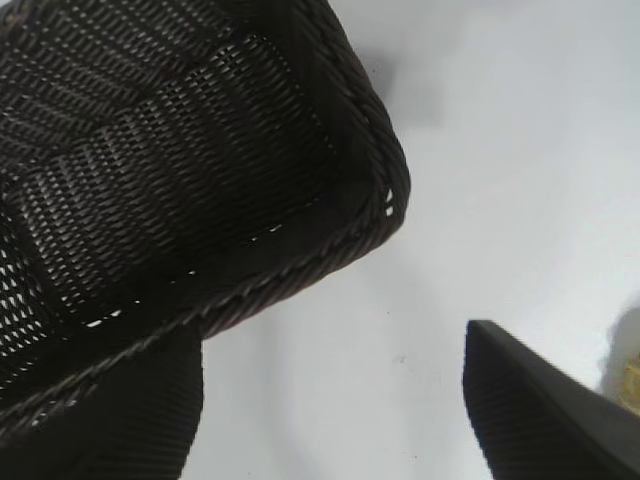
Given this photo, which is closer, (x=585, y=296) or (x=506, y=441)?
(x=506, y=441)

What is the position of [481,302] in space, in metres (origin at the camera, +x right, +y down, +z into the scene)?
(0.100, 0.047, 0.327)

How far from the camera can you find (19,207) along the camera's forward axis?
386 mm

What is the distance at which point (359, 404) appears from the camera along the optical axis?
344 millimetres

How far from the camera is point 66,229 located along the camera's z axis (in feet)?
1.220

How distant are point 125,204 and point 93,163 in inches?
1.55

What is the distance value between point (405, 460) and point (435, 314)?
0.097m

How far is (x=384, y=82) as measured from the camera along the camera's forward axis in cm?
34.5

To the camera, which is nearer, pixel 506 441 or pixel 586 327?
pixel 506 441

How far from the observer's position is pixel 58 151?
37.8cm

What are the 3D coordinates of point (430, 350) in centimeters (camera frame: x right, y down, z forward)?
(7.0, 7.9, 33.4)

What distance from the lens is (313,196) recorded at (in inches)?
13.25

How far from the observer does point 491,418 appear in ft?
0.346

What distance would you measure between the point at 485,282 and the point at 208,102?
222 mm

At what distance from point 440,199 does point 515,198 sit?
4.6 cm

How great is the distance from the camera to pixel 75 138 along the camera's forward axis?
1.228 feet

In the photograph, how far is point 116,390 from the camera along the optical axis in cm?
8.9

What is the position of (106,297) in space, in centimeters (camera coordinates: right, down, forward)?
(-15.2, 4.8, 36.1)

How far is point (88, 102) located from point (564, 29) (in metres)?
0.312

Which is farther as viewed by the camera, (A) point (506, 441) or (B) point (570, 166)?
(B) point (570, 166)

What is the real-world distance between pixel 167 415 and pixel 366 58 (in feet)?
0.977
